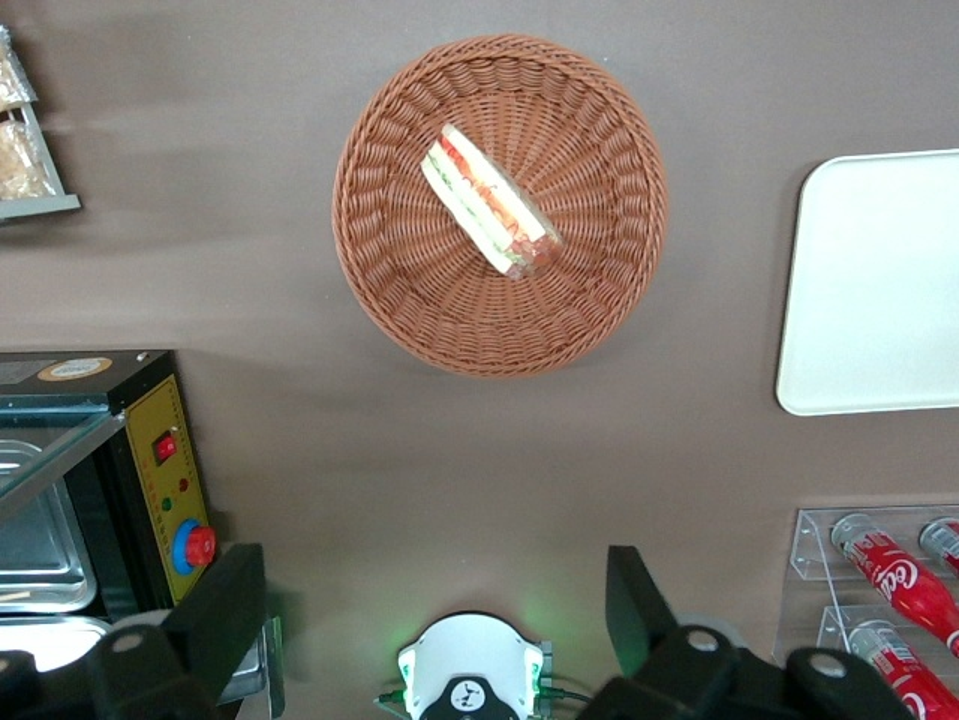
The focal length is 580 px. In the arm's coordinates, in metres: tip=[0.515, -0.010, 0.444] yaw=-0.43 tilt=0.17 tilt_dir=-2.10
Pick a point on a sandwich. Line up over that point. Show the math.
Sandwich: at (487, 201)
Spot straight below the gripper: (475, 274)
Error right in the picture ≈ 0.013 m
Error up in the picture ≈ 0.074 m
Picture right, in the arm's axes = (cos(yaw), sin(yaw)) = (cos(-0.43), sin(-0.43)) = (0.909, -0.417)
Picture up, in the arm's axes = (-sin(yaw), cos(yaw)) = (0.417, 0.909)
Move = error right · picture right + error up · picture up = 0.013 · (0.909, -0.417) + 0.074 · (0.417, 0.909) = (0.043, 0.062) m
Target = tip + move = (0.515, -0.010) + (0.043, 0.062) = (0.558, 0.052) m
Distance to move = √(0.043² + 0.062²) = 0.075 m
Lined up before moving (within 0.02 m)? 0.075 ≥ 0.02, so no
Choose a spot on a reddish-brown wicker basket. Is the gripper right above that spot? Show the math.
Reddish-brown wicker basket: at (390, 270)
Spot straight below the gripper: (475, 274)
Error right in the picture ≈ -0.081 m
Error up in the picture ≈ 0.007 m
Picture right, in the arm's axes = (cos(yaw), sin(yaw)) = (cos(-0.43), sin(-0.43)) = (0.909, -0.417)
Picture up, in the arm's axes = (-sin(yaw), cos(yaw)) = (0.417, 0.909)
Move = error right · picture right + error up · picture up = -0.081 · (0.909, -0.417) + 0.007 · (0.417, 0.909) = (-0.071, 0.040) m
Target = tip + move = (0.515, -0.010) + (-0.071, 0.040) = (0.444, 0.030) m
Distance to move = √((-0.071)² + 0.040²) = 0.081 m
Lined up (within 0.02 m)? 0.081 ≥ 0.02, so no
